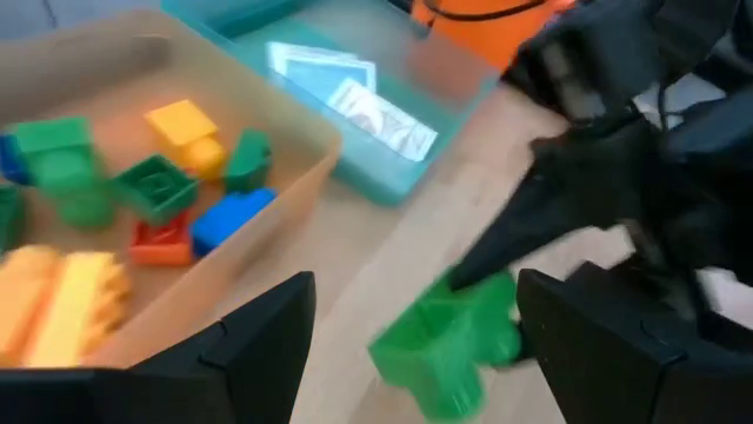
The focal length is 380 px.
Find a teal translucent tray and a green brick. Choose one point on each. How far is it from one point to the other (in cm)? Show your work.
Teal translucent tray: at (435, 80), depth ≈ 40.6 cm
Green brick: at (250, 164), depth ≈ 26.1 cm
Offset in the image plane ≈ 18.5 cm
Depth offset = 40.6 - 26.1 = 14.5 cm
Total distance = √(offset in the image plane² + depth offset²) = √(18.5² + 14.5²) = 23.5 cm
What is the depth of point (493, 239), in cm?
15.8
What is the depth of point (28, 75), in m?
0.240
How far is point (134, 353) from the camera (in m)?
0.181
